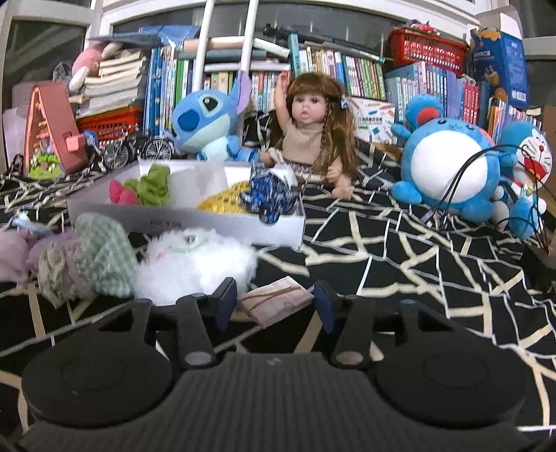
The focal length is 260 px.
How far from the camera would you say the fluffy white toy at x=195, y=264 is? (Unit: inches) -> The depth is 6.9 inches.
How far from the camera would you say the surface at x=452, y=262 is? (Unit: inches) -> The depth is 10.4 inches.
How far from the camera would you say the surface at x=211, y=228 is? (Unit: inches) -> The depth is 10.5 inches.
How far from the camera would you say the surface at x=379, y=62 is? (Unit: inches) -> The depth is 20.5 inches.
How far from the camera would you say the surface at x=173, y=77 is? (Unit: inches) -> The depth is 20.7 inches.
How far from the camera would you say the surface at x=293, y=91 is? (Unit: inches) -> The depth is 17.1 inches.
